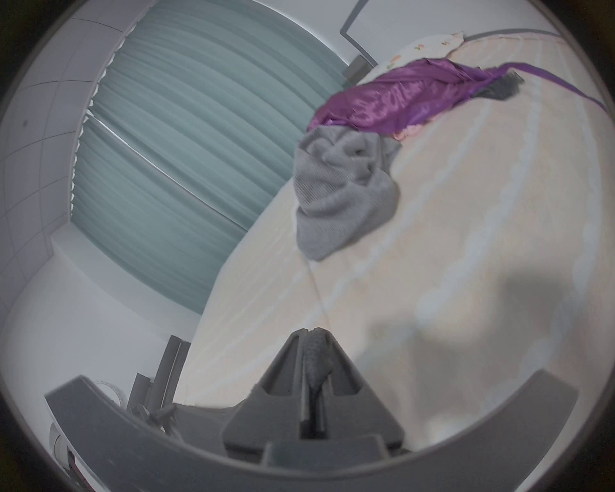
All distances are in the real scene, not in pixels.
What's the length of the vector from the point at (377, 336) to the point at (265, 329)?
About 19.0 centimeters, straight-line.
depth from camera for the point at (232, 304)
Somewhere near 46.9 centimeters.
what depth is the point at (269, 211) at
About 88.9 centimeters.
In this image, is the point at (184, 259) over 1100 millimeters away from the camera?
yes
